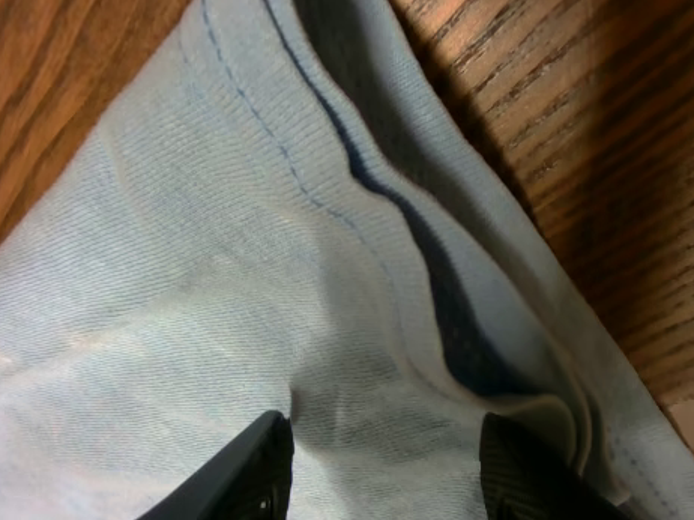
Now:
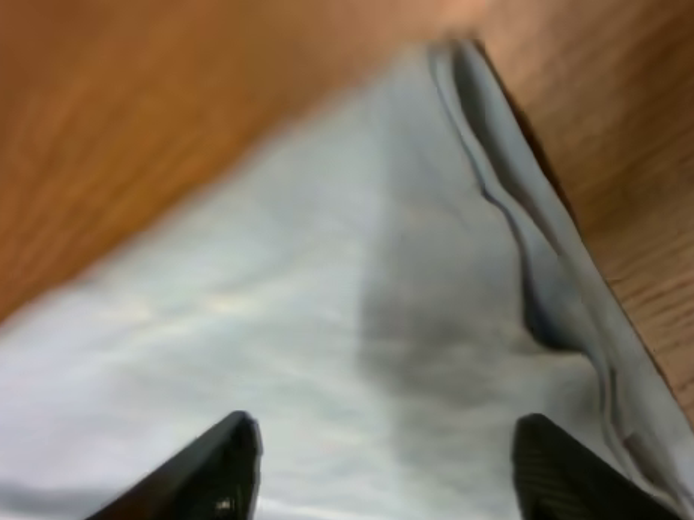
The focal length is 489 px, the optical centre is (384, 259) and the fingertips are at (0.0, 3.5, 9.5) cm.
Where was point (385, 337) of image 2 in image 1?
[295, 377]
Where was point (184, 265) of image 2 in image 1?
[38, 296]
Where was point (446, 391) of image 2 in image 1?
[382, 440]
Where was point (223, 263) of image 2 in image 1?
[82, 293]
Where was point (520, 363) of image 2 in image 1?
[471, 404]
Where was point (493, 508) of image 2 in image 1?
out of view
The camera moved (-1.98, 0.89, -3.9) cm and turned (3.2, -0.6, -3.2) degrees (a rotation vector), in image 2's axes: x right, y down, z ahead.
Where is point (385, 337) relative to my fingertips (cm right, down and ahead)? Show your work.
Match in image 1: (295, 377)
Lens distortion: small
With the camera's turn undone = (295, 377) rotated by (-3.2, 0.6, 3.2) degrees = (292, 401)
Parallax in x = 292 - 385 = -93 px
Pixels from centre = 292 - 384 = -92 px
Depth = (focal length × move right - pixels from centre × move ahead) / parallax = (489 × (-1.98) - (-92) × (-3.9)) / (-93) = (-968.22 - 358.8) / (-93) = -1327.02 / (-93) = 14.3 cm
Right of the camera = (x - centre x) × depth / focal length = (385 - 384) × 14.3 / 489 = 0.0 cm
Down from the camera = (y - centre y) × depth / focal length = (337 - 259) × 14.3 / 489 = 2.3 cm
Offset = (right, down, depth) - fingertips = (0.0, 2.3, 14.3) - (0.0, 3.5, 9.5) = (0.0, -1.2, 4.8) cm
If I closed now, would that point be between the fingertips? no
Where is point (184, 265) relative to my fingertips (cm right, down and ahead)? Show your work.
Match in image 1: (38, 296)
Lens distortion: small
With the camera's turn undone = (38, 296) rotated by (-3.2, 0.6, 3.2) degrees = (42, 304)
Parallax in x = 42 - 184 = -142 px
Pixels from centre = 42 - 384 = -342 px
Depth = (focal length × move right - pixels from centre × move ahead) / parallax = (489 × (-1.98) - (-342) × (-3.9)) / (-142) = (-968.22 - 1333.8) / (-142) = -2302.02 / (-142) = 16.2 cm
Right of the camera = (x - centre x) × depth / focal length = (184 - 384) × 16.2 / 489 = -6.6 cm
Down from the camera = (y - centre y) × depth / focal length = (265 - 259) × 16.2 / 489 = 0.2 cm
Offset = (right, down, depth) - fingertips = (-6.6, 0.2, 16.2) - (0.0, 3.5, 9.5) = (-6.6, -3.3, 6.7) cm
If I closed now, would that point be between the fingertips? no
